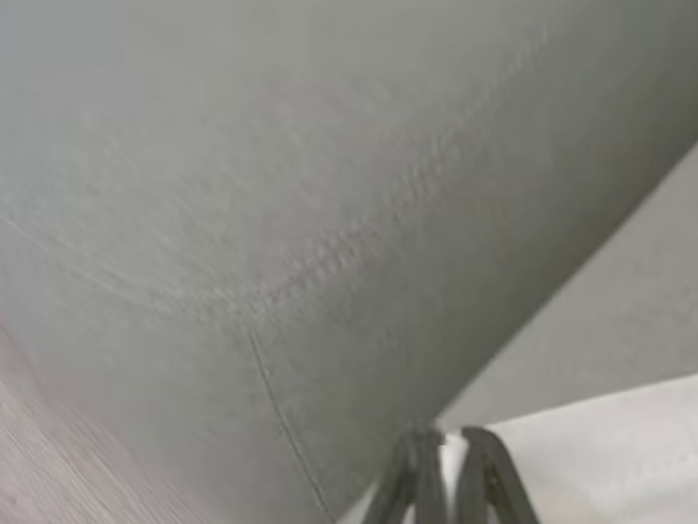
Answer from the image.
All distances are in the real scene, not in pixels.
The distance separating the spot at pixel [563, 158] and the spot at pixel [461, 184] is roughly 2.4 inches.
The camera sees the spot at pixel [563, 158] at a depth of 15.5 inches.
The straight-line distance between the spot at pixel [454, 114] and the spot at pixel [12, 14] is 11.1 inches.
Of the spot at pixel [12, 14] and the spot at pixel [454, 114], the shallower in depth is the spot at pixel [454, 114].
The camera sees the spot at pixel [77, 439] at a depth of 31.2 inches.
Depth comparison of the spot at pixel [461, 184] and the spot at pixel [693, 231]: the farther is the spot at pixel [461, 184].
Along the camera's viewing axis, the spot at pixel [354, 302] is 13.8 inches out.
